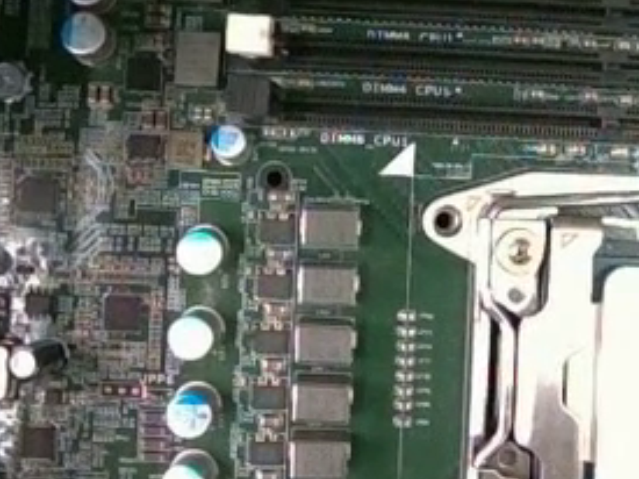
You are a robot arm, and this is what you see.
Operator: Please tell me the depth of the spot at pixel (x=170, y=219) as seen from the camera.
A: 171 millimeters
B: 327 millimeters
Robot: A
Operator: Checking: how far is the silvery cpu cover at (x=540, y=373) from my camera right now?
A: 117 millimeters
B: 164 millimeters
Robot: B
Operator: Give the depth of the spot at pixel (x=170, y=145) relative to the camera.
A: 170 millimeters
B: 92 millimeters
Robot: A
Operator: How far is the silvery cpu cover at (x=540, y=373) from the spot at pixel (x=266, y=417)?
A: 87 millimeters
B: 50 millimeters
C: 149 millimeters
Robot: B
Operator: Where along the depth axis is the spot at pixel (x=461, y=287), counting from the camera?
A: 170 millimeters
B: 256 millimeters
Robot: A
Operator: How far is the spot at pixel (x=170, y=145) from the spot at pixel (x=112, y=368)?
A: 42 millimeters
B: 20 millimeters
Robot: A
